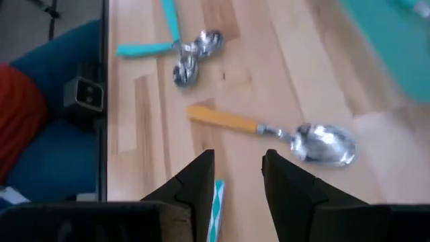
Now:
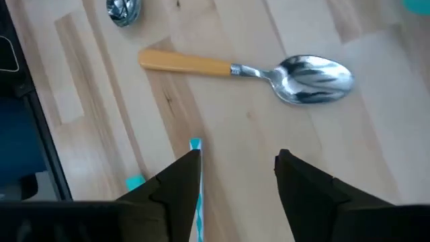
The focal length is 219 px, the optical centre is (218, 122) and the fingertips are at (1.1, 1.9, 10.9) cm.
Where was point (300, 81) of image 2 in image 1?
[312, 146]
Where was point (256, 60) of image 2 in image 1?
[278, 123]
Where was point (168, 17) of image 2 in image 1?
[215, 84]
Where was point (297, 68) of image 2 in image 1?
[311, 134]
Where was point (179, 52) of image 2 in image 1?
[219, 110]
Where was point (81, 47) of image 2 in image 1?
[147, 98]
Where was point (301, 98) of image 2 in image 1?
[312, 161]
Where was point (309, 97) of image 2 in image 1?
[318, 161]
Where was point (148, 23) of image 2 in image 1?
[199, 87]
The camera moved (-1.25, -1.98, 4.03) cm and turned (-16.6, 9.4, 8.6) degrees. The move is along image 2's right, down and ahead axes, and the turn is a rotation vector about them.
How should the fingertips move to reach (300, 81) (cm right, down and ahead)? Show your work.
Match in image 1: (312, 146)
Lens distortion: small
With the camera's turn undone = (312, 146) rotated by (16.6, -9.4, -8.6) degrees = (271, 71)
Shift in x = 271 − 300 = -29 px
Pixels from centre = 271 − 218 = 53 px
Depth = (focal length × move right − pixels from centre × move ahead) ÷ shift = (219 × (-1.25) − 53 × 4.03) ÷ (-29) = (-273.75 − 213.59) ÷ (-29) = -487.34 ÷ (-29) = 16.8 cm
Right of the camera = (x − centre x) × depth ÷ focal length = (300 − 218) × 16.8 ÷ 219 = 6.3 cm
Down from the camera = (y − centre y) × depth ÷ focal length = (81 − 122) × 16.8 ÷ 219 = -3.1 cm
Offset = (right, down, depth) − fingertips = (6.3, -3.1, 16.8) − (1.1, 1.9, 10.9) = (5.2, -5.0, 5.9) cm
Would the fingertips close on that exact spot? no
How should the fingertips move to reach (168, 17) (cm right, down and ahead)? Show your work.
Match in image 1: (215, 84)
Lens distortion: small
With the camera's turn undone = (215, 84) rotated by (16.6, -9.4, -8.6) degrees = (165, 16)
Shift in x = 165 − 168 = -3 px, too small to triangulate
Estimated depth ≈ 21.3 cm
Right of the camera = (x − centre x) × depth ÷ focal length = (168 − 218) × 21.3 ÷ 219 = -4.9 cm
Down from the camera = (y − centre y) × depth ÷ focal length = (17 − 122) × 21.3 ÷ 219 = -10.2 cm
Offset = (right, down, depth) − fingertips = (-4.9, -10.2, 21.3) − (1.1, 1.9, 10.9) = (-6.0, -12.1, 10.4) cm
Would the fingertips close on that exact spot? no
